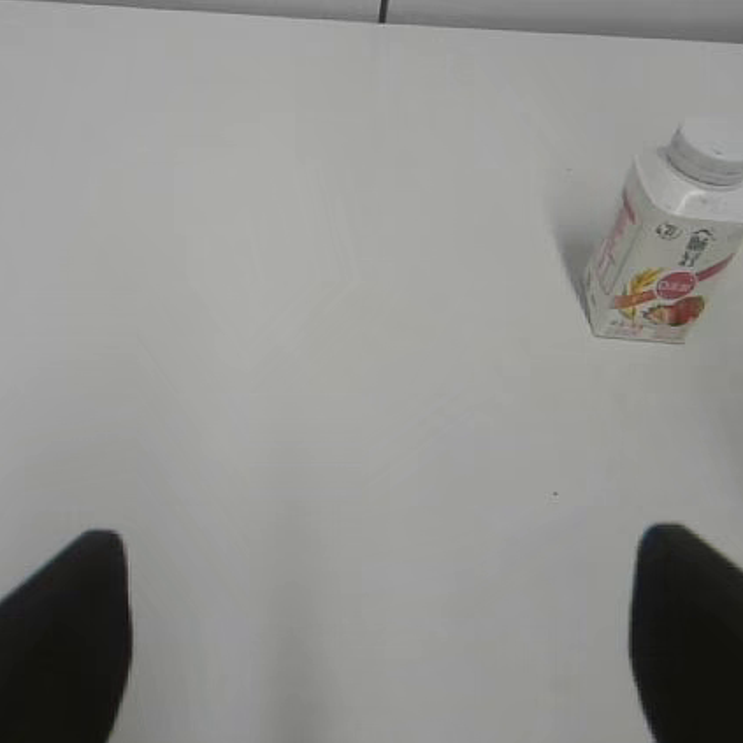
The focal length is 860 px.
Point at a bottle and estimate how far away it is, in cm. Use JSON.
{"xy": [684, 223], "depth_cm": 43.2}
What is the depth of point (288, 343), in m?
0.46
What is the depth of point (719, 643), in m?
0.10
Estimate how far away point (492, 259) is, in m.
0.52
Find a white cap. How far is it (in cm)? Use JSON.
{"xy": [710, 150], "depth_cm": 42.0}
